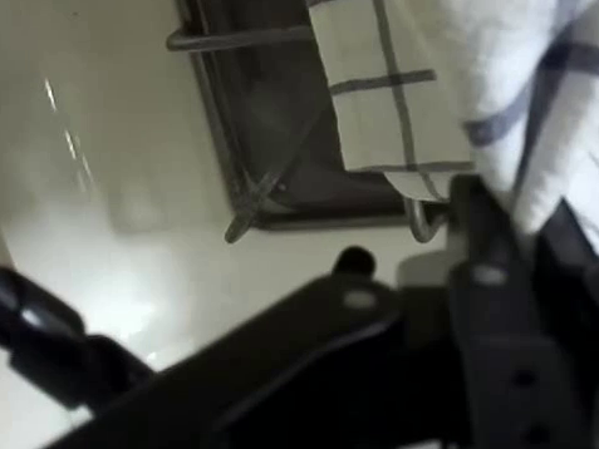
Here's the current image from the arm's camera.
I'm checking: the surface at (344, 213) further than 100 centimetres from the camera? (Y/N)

N.

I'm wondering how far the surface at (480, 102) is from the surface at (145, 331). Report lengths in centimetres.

~39.0 centimetres.

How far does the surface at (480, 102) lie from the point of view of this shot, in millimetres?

~154 millimetres.

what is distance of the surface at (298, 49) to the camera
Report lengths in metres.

~0.431 metres.

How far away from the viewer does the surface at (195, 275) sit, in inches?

~20.4 inches.

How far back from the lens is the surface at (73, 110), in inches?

~18.6 inches.

